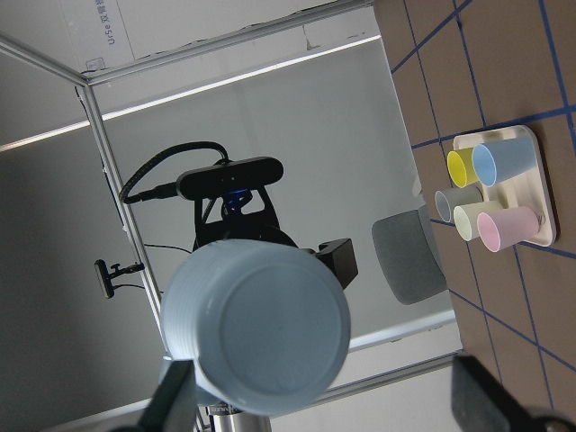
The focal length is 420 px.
far object the surface at x=69, y=373 vs the surface at x=411, y=137 - the surface at x=69, y=373
the surface at x=520, y=369 vs the surface at x=381, y=157 nearer - the surface at x=520, y=369
Euclidean the surface at x=381, y=157–the surface at x=69, y=373 - 2.31 m
the surface at x=355, y=88 vs the surface at x=213, y=175 depth delta - 2.13 m
depth of the surface at x=138, y=28 - 2.44 m
